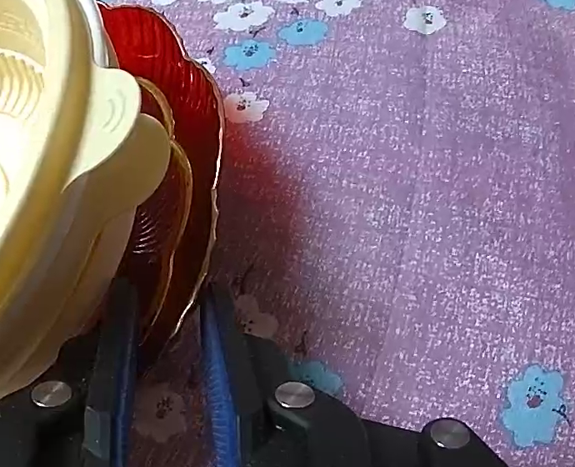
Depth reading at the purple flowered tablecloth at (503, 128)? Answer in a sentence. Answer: The purple flowered tablecloth at (503, 128) sits 17.5 cm from the camera.
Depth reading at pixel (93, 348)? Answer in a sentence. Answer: Pixel (93, 348) sits 9.1 cm from the camera.
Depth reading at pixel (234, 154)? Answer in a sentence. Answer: Pixel (234, 154) sits 19.0 cm from the camera.
